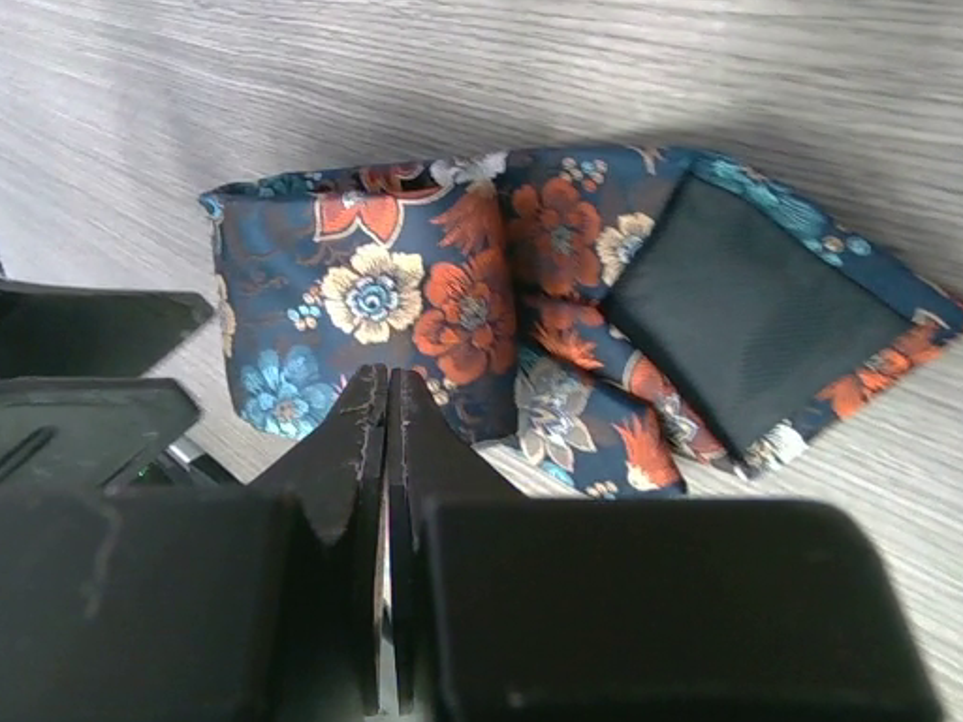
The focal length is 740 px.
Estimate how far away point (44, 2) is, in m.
0.343
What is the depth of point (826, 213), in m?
0.138
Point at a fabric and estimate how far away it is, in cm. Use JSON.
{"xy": [770, 318], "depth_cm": 14.8}
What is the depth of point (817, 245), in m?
0.135
